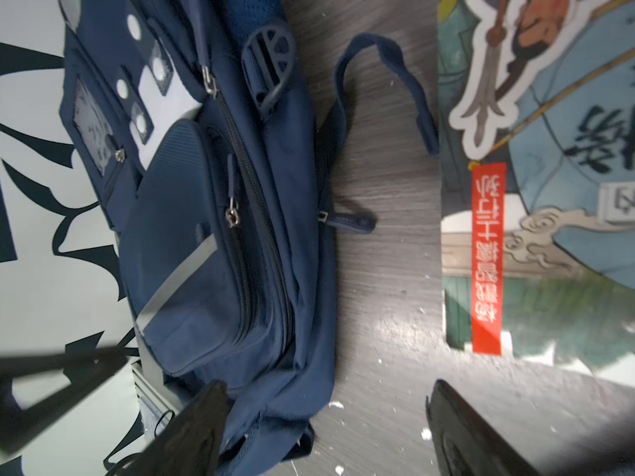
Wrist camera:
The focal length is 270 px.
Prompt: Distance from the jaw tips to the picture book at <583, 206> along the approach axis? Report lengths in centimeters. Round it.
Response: 3 centimeters

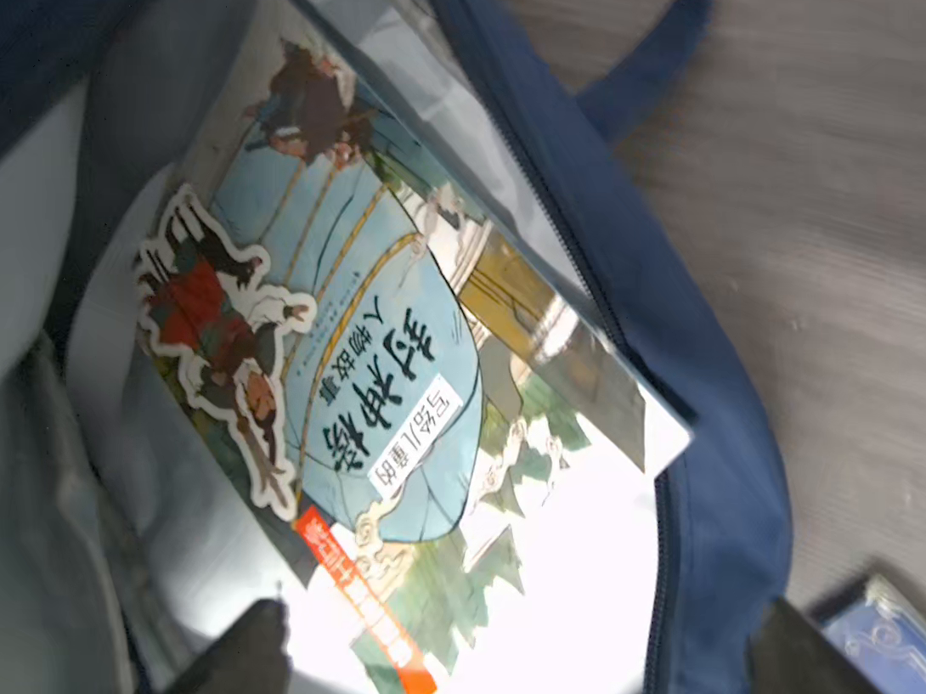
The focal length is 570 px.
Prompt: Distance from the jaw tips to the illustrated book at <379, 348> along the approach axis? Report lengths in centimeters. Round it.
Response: 11 centimeters

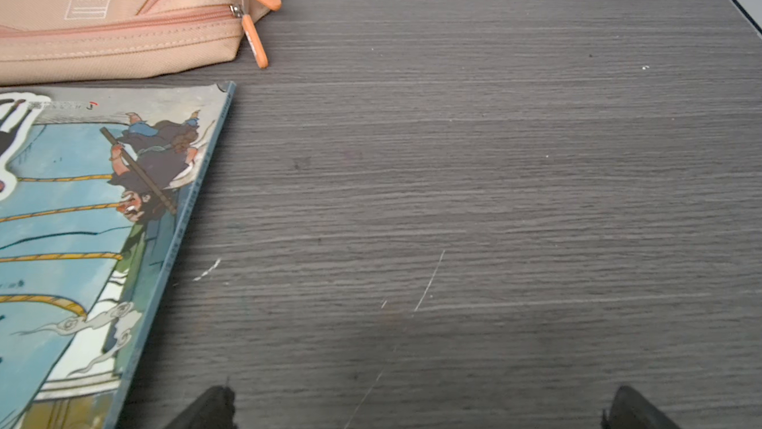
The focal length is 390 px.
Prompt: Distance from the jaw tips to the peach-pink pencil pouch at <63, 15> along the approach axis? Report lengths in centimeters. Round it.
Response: 19 centimeters

